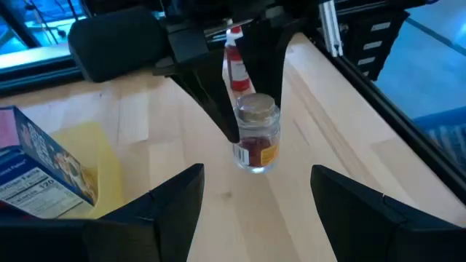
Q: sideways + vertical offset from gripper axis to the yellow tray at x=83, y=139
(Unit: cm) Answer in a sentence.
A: Aligning the claw with the yellow tray at x=83, y=139 in the tool frame takes 19.1 centimetres left and 4.6 centimetres down.
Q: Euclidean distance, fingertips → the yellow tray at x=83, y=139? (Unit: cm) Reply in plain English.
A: Straight-line range from the fingertips to the yellow tray at x=83, y=139: 25.4 centimetres.
